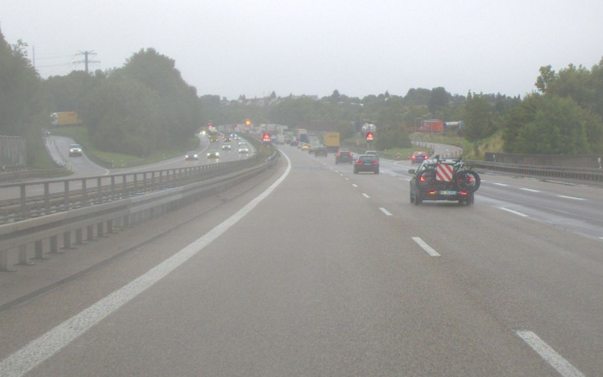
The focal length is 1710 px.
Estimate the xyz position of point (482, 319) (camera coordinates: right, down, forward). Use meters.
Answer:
(1.78, 1.27, 16.73)

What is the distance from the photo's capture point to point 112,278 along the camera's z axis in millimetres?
22576

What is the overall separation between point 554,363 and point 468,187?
38.0 meters

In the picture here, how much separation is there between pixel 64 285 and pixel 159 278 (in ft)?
8.19

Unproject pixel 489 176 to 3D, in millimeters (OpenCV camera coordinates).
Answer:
(5588, -353, 50804)

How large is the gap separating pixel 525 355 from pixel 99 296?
722cm

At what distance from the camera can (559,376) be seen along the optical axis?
12.2 meters

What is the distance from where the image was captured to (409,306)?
59.9ft

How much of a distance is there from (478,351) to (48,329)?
13.6ft

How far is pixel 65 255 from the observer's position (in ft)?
83.7

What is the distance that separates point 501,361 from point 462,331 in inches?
85.8

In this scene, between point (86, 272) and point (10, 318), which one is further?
point (86, 272)

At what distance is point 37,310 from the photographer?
57.8 feet

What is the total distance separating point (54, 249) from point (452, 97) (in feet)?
89.9

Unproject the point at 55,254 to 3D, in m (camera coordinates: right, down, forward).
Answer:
(-3.47, 0.92, 24.31)

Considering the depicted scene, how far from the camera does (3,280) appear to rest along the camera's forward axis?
20.3 metres

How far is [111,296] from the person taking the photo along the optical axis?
19.6 m

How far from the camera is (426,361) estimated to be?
13.3 metres

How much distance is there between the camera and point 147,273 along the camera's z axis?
78.0 ft
